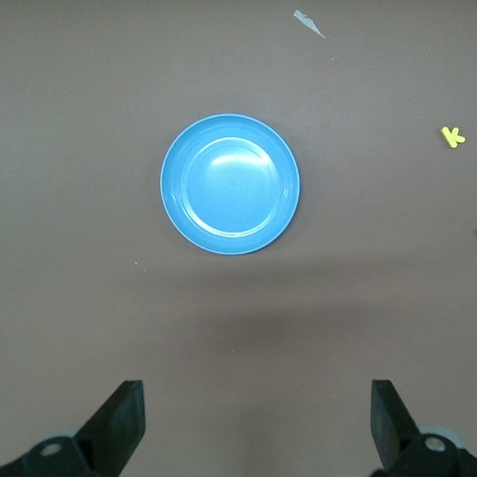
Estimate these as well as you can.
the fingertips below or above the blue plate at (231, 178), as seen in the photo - Below.
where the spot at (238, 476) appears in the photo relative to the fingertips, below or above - Below.
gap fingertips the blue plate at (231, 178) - 433 millimetres.
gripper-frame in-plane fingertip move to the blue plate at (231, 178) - 67 millimetres left, 121 millimetres up.
